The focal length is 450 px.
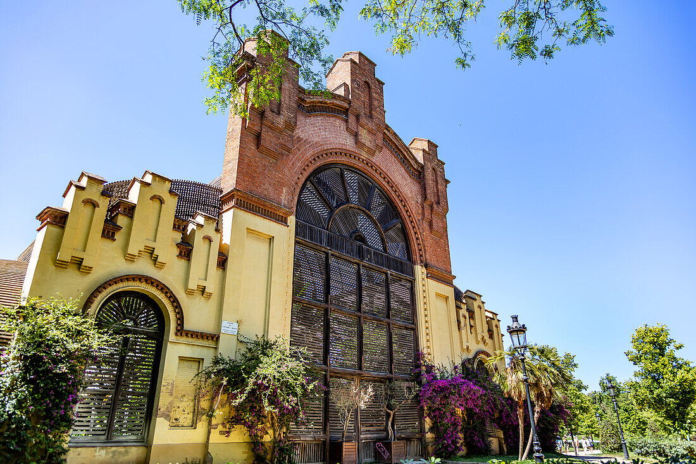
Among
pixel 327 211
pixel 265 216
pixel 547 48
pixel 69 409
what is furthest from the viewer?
pixel 327 211

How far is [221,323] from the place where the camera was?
1094cm

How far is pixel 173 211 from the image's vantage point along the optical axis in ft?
35.3

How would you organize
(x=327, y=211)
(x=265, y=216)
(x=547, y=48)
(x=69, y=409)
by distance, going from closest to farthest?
(x=69, y=409) → (x=547, y=48) → (x=265, y=216) → (x=327, y=211)

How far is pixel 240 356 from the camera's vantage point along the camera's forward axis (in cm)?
1106

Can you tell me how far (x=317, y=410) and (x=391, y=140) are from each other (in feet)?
37.7

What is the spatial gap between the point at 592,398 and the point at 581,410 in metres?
17.7

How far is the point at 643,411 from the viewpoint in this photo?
29.8 m

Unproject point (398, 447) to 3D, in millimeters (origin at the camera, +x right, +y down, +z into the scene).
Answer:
(1532, 6491, 13586)

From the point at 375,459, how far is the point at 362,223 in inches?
308

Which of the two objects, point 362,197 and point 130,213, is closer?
point 130,213

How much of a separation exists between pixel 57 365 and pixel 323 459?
733cm

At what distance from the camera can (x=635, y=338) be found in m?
27.8

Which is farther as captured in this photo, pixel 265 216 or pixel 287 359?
pixel 265 216

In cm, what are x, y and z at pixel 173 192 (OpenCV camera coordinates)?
(-421, -94, 1087)

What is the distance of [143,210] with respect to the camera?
10.3 metres

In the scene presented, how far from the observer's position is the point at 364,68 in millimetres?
19672

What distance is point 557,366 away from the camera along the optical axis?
1650 cm

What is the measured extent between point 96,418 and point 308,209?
27.2ft

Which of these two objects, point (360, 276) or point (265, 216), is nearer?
point (265, 216)

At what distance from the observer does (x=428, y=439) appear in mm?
15250

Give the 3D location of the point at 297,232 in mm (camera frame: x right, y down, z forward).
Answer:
(-1582, 0, 14031)

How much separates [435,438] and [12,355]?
1254 centimetres
